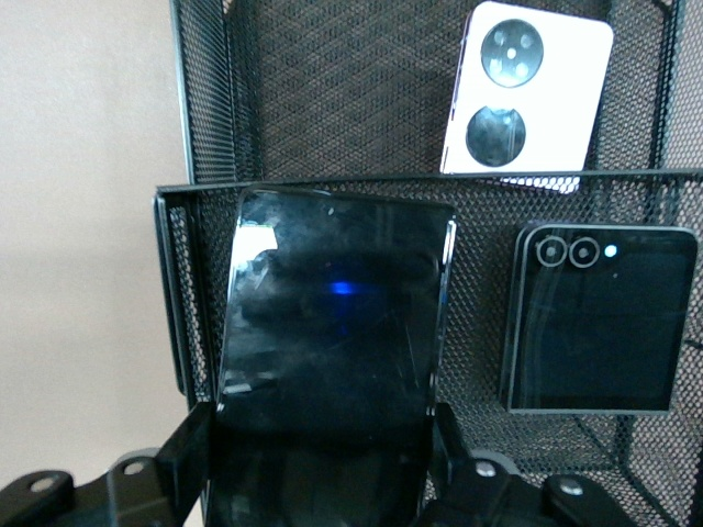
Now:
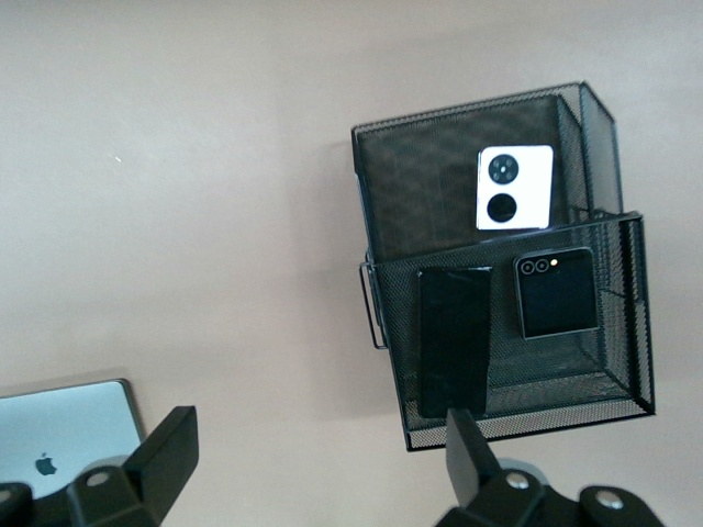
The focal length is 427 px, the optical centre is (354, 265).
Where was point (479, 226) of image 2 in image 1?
[446, 169]
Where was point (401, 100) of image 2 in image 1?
out of view
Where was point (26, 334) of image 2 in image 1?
out of view
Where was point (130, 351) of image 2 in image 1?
out of view
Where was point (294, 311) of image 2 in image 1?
[99, 290]
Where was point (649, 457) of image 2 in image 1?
out of view
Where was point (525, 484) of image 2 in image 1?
on the gripper
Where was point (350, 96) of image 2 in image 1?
out of view
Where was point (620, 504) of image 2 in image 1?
on the gripper
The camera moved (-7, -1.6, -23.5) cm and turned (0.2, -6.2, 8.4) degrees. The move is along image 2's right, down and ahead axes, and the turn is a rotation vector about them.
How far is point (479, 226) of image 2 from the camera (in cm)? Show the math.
Match in image 1: (446, 169)
Lens distortion: small
Without the rotation = (446, 169) rotated by (-0.2, 6.2, -8.4) degrees = (480, 152)
Parallax in y = 152 − 226 = -74 px
Pixels from centre = 152 − 265 = -113 px
Depth = (focal length × move down − pixels from centre × move ahead) / parallax = (427 × (-1.6) − (-113) × (-23.5)) / (-74) = (-683.2 − 2655.5) / (-74) = -3338.7 / (-74) = 45.1 cm
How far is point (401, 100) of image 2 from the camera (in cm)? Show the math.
Match in image 1: out of view, so can't triangulate
Depth by eye ≈ 50.9 cm
